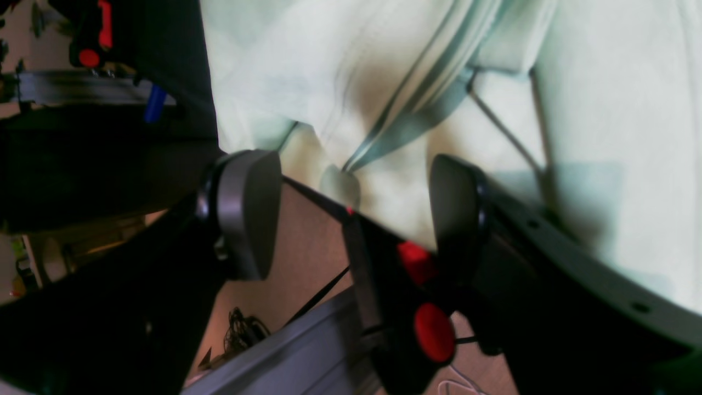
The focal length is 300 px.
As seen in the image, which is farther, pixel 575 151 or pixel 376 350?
pixel 376 350

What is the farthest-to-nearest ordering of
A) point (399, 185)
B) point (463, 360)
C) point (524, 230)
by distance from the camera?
1. point (463, 360)
2. point (399, 185)
3. point (524, 230)

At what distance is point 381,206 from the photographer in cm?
13.9

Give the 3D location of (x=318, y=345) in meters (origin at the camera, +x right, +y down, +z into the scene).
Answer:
(-0.022, 0.094, 0.191)

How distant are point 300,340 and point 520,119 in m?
0.171

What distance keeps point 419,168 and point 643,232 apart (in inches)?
2.91

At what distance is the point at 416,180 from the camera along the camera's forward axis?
13.2 cm

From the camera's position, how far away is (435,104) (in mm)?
113

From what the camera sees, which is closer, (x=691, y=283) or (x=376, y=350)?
(x=691, y=283)

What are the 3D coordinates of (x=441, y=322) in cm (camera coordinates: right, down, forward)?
(3.8, 5.3, 12.7)

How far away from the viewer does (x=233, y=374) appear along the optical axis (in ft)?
0.553

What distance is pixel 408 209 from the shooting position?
135 mm

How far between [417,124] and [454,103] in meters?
0.016

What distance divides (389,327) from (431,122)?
83mm

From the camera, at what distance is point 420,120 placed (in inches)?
4.67

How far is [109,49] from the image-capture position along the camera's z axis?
0.386 meters

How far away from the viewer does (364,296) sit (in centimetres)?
13.2

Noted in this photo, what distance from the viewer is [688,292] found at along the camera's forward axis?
0.084m

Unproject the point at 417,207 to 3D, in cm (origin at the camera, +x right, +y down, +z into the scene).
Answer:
(2.9, 0.4, 13.4)

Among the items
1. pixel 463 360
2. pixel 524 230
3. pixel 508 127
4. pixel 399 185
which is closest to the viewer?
pixel 524 230

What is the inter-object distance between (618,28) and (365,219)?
0.105 m

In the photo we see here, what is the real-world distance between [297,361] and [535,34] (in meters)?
0.194

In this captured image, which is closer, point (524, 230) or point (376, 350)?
point (524, 230)
